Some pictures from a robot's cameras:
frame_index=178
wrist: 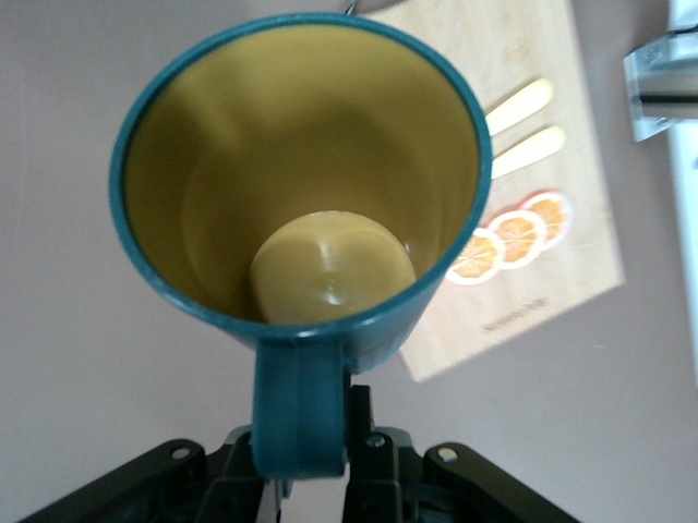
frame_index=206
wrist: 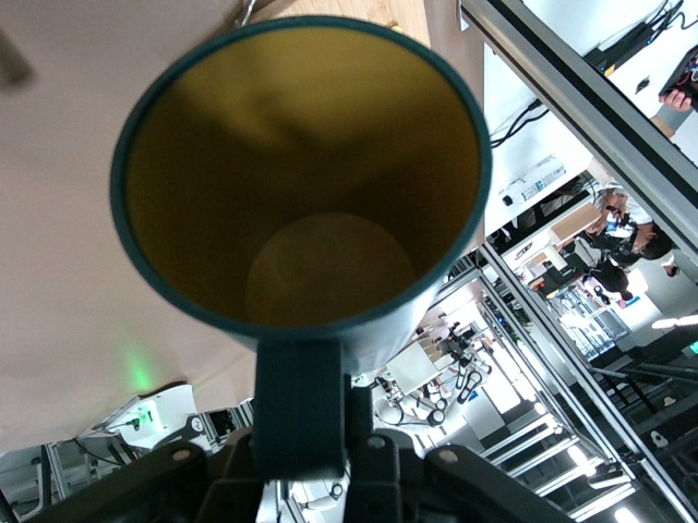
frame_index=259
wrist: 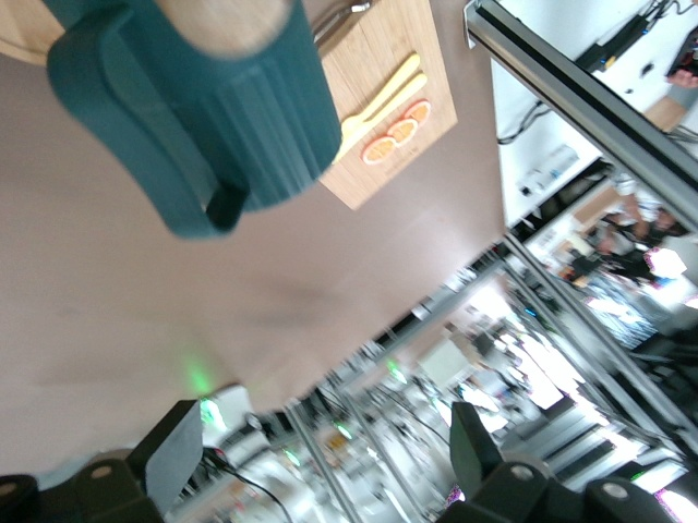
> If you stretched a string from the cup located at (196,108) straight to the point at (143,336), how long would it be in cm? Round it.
64
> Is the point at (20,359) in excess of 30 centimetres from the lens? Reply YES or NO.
YES
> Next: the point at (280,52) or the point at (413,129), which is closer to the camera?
point at (280,52)
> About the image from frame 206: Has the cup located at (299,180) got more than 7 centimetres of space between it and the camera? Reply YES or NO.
YES
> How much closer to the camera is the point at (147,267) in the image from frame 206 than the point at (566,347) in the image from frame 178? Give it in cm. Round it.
39
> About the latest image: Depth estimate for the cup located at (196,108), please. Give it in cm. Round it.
17
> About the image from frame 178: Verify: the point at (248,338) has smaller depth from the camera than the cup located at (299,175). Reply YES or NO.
YES
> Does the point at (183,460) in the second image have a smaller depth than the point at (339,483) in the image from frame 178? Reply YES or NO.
YES
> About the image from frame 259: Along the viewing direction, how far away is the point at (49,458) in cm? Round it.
87
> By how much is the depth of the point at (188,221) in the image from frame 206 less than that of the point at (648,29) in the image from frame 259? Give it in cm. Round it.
79
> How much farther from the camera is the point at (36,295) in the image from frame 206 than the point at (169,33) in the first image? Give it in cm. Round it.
22
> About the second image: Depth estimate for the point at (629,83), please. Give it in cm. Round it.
105
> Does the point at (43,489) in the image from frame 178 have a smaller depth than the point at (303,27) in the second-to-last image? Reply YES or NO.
NO
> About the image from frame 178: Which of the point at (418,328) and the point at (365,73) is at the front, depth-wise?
point at (365,73)
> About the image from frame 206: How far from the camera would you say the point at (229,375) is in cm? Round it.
129
